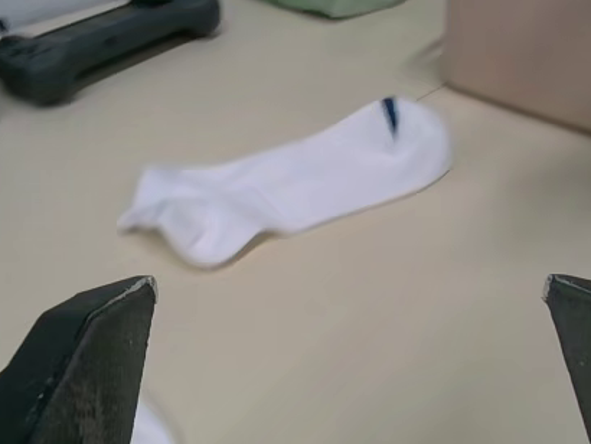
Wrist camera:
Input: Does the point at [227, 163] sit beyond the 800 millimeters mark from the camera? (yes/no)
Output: No
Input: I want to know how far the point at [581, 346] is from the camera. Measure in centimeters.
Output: 8.9 centimeters
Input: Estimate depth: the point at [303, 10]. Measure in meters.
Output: 0.666 meters
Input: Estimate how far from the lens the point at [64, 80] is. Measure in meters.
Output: 0.486 meters
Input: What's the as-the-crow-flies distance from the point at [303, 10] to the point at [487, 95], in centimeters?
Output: 28.3 centimeters
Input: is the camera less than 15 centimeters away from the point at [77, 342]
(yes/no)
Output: Yes
